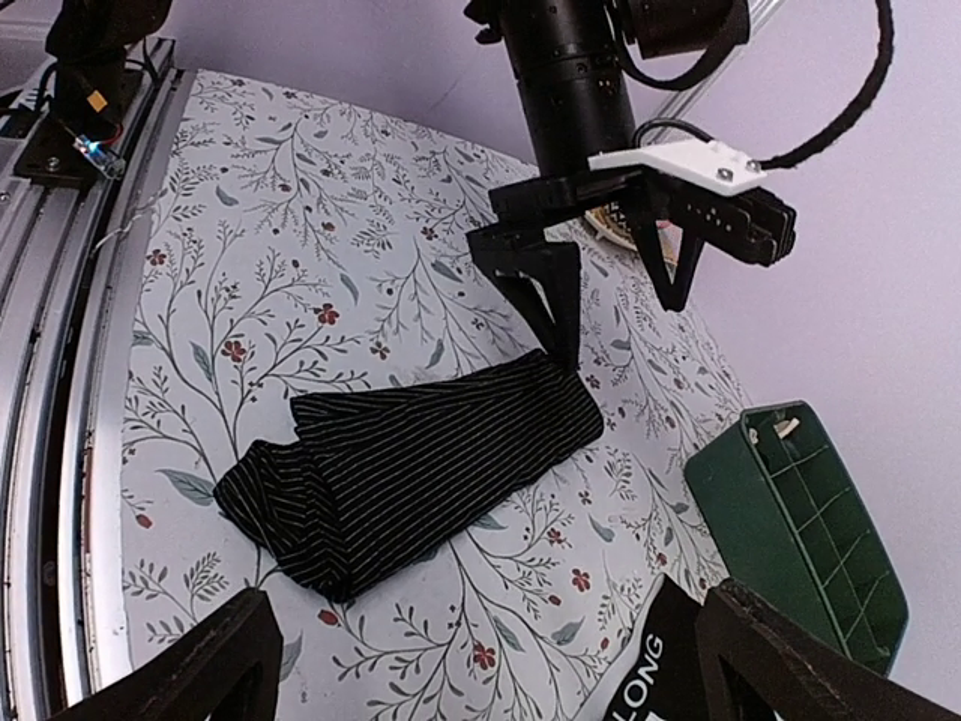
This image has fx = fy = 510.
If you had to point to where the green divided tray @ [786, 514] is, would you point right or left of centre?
right

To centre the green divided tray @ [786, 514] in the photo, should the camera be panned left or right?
right

